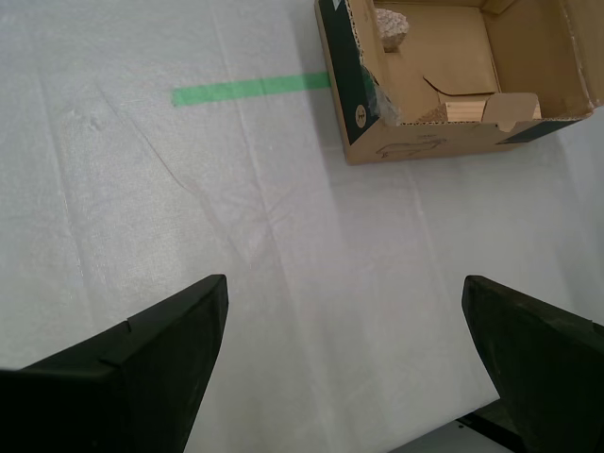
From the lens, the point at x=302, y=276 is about 33cm away.
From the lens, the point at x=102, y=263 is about 29cm away.
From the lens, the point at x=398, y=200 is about 37cm away.
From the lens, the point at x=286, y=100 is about 36cm away.
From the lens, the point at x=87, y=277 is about 28cm away.
